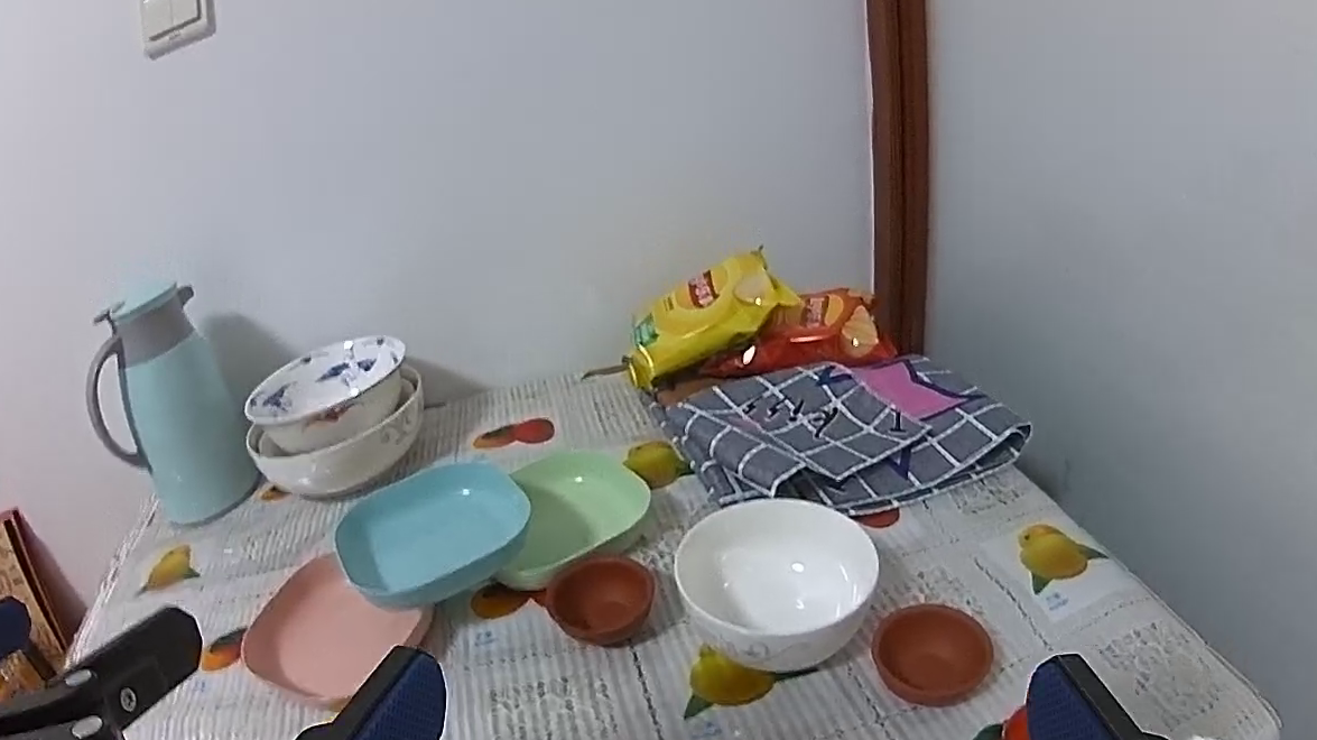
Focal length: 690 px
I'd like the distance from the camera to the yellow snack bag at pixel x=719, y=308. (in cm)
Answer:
67.4 cm from the camera.
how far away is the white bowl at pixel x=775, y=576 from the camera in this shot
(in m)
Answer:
0.456 m.
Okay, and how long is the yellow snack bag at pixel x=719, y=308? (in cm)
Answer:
Around 17.0 cm long.
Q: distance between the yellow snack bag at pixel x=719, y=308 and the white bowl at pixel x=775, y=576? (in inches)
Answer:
My estimate is 12.5 in.
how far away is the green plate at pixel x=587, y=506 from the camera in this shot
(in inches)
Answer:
It's about 21.9 in away.
